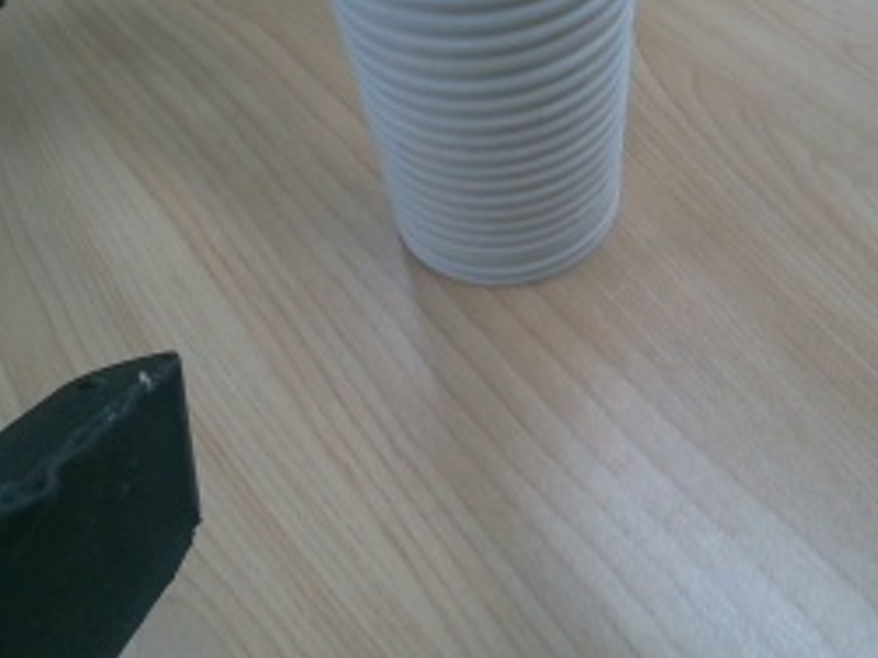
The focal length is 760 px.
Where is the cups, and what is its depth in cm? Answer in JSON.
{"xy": [491, 85], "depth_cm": 16.7}
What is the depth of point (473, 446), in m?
0.204
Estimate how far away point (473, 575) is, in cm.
18.6
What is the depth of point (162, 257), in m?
0.249
